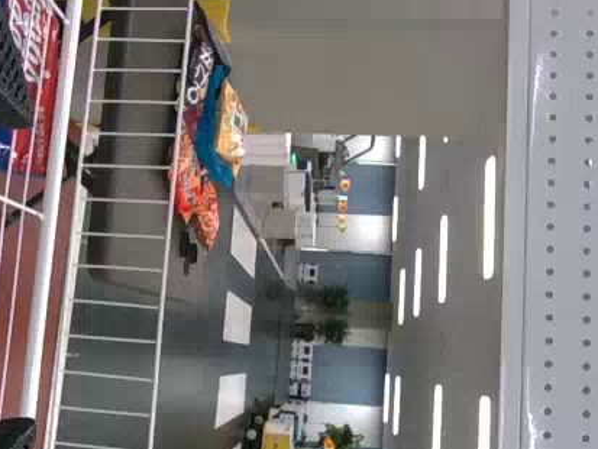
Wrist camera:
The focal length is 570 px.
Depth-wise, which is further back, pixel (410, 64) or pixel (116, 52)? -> pixel (410, 64)
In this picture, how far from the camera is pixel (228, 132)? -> 1.48 m
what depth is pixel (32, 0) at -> 0.43 m
